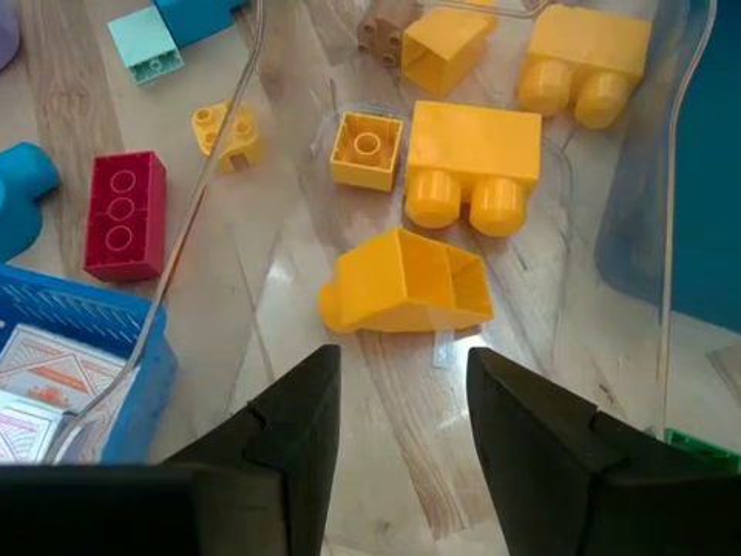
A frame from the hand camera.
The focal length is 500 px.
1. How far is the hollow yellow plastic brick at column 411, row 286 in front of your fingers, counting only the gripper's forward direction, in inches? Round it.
Close to 4 in.
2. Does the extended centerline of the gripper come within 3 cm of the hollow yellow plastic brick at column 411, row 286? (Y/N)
Y
